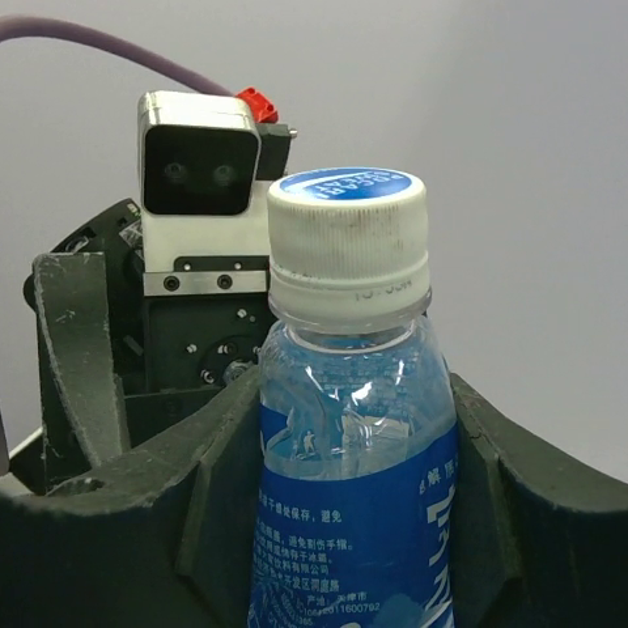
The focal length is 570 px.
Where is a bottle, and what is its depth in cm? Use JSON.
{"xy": [359, 418], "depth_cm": 10.1}
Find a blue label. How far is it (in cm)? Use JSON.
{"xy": [332, 183], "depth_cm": 10.7}
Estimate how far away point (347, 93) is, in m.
0.590
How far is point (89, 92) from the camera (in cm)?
52.8
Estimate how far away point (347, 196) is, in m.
0.098
